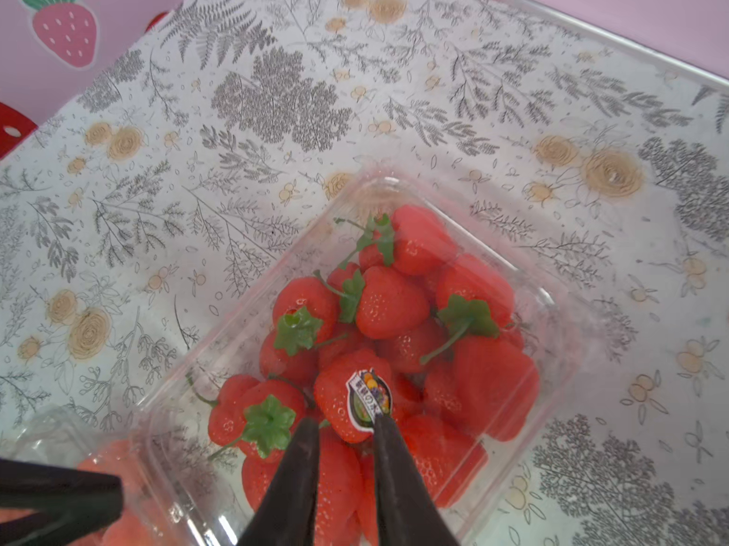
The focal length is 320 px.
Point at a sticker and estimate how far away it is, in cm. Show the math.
Position in the image: (369, 391)
Edge pixels: (348, 402), (391, 400)
Apparent size = √((391 − 348)² + (402 − 400)²) = 43 px
Real size ≈ 1.8 cm
Depth = focal length × real size / apparent size = 320 × 1.8 / 43 = 13.4 cm
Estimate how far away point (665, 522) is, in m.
0.17
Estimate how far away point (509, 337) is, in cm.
15.7
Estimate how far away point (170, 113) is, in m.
0.34
